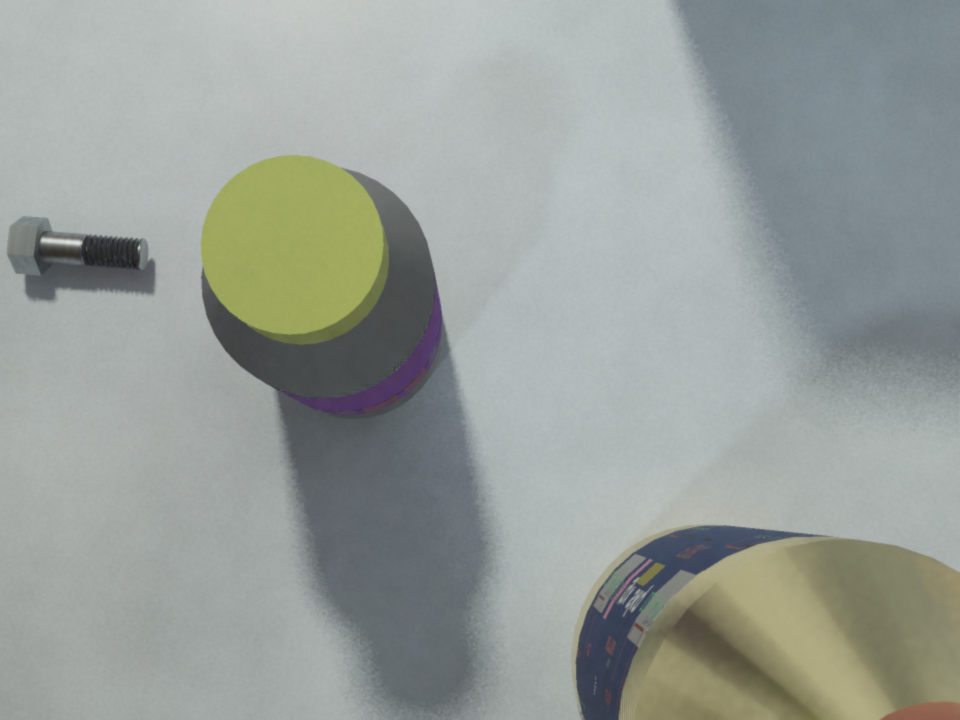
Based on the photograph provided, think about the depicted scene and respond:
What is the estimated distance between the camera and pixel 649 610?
20.7cm

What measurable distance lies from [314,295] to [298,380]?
0.099ft

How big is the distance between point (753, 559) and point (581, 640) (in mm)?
96

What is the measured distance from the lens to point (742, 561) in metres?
0.186

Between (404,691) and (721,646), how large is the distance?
0.136 meters

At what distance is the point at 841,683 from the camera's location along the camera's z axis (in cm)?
15.6

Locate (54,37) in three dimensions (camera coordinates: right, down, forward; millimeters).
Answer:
(-108, -82, 310)

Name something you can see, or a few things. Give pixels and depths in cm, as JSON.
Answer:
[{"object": "bolt", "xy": [69, 248], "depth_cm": 29.4}]

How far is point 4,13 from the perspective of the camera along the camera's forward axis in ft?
1.021

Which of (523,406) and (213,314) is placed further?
(523,406)

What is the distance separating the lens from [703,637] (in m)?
0.176

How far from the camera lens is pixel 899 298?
0.994 ft

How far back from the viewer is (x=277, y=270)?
19.9 centimetres

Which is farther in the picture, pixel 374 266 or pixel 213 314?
pixel 213 314

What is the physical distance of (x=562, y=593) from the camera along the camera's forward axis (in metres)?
0.295

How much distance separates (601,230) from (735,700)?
16.0cm

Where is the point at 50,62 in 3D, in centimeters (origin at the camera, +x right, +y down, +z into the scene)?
(-10.9, -7.6, 31.0)
